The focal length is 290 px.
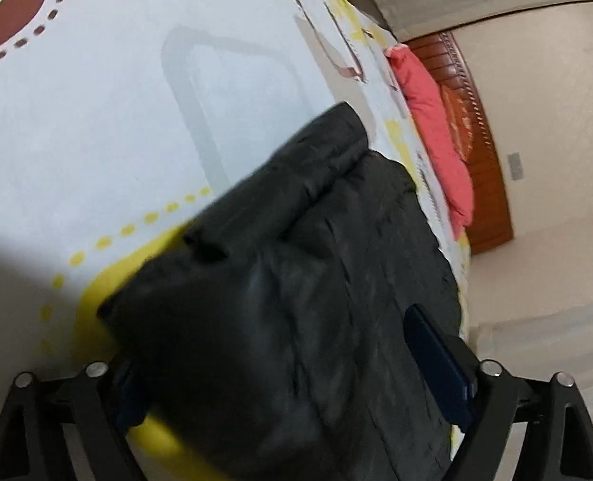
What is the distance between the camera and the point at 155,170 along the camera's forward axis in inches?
4.32

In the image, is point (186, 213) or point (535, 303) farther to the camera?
point (535, 303)

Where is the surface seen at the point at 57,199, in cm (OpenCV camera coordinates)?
(-8.0, -1.3, 7.4)

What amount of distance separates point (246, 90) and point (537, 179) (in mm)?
1975

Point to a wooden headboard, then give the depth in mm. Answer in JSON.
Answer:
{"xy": [482, 151], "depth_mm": 1414}

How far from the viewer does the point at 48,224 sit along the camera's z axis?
0.070 m

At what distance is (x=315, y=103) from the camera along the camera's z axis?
254 mm

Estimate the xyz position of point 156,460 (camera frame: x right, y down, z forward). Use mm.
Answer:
(-53, 85, 79)

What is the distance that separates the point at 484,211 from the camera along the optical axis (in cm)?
155.9

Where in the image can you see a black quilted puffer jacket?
(297, 284)

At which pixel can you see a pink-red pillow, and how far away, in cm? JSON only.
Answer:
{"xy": [434, 132], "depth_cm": 107.0}

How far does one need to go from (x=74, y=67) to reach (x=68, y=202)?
59 mm

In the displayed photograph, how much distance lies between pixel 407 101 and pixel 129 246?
1.210 m

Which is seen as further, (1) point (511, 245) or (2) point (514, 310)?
(1) point (511, 245)

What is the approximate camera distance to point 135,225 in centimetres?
9.9

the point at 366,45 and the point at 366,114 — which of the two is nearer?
the point at 366,114

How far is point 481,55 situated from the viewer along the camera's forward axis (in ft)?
3.870

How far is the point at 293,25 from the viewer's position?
10.33 inches

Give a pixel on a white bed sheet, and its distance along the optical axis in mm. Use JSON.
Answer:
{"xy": [106, 122], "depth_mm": 91}

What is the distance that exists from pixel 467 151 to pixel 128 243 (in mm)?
1444

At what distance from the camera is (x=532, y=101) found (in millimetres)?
1160
